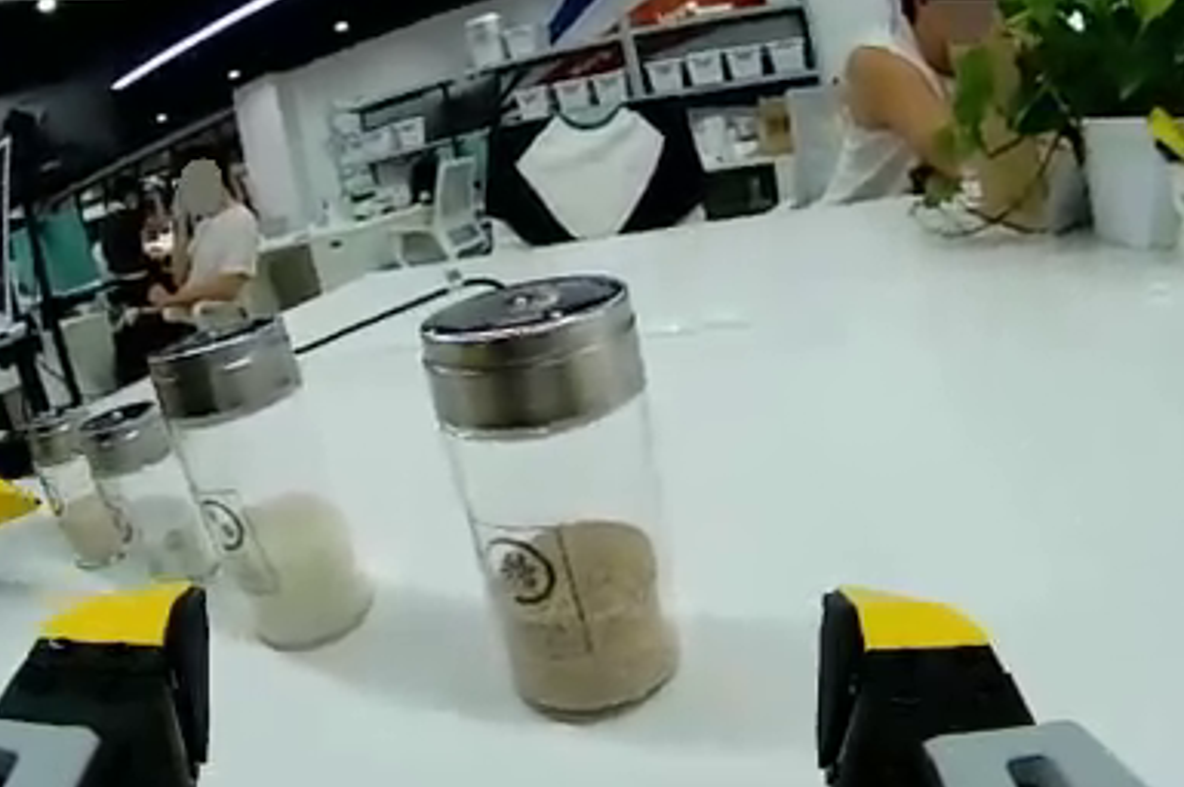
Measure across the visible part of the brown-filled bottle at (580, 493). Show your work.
True size ≈ 5.0 cm
Endpoints: (466, 515), (660, 479)
Apparent size = √((660 − 466)² + (515 − 479)²) = 197 px
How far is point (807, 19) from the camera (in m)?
4.097
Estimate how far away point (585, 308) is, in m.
0.148
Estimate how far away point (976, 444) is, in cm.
24.1
